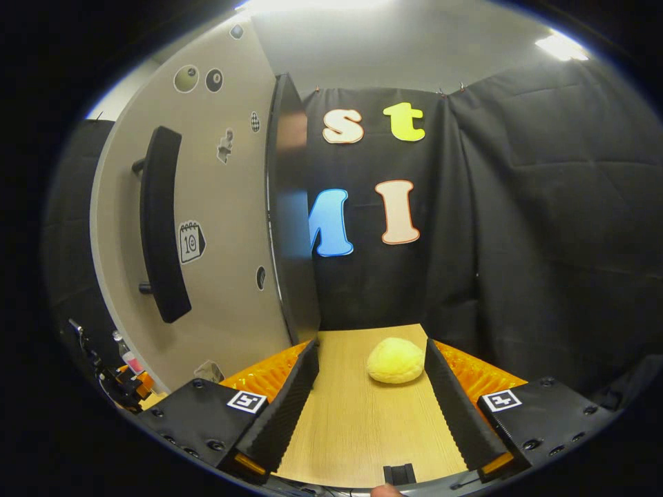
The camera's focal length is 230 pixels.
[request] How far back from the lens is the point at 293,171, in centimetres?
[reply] Close to 49.6 cm.
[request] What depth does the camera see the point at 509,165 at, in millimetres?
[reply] Its depth is about 528 mm.
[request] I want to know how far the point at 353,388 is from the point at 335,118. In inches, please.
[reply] 45.0 in
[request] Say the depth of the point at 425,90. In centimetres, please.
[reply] Looks like 81.2 cm.
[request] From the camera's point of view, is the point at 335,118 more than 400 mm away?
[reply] yes
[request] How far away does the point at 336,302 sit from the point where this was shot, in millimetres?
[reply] Depth: 878 mm.
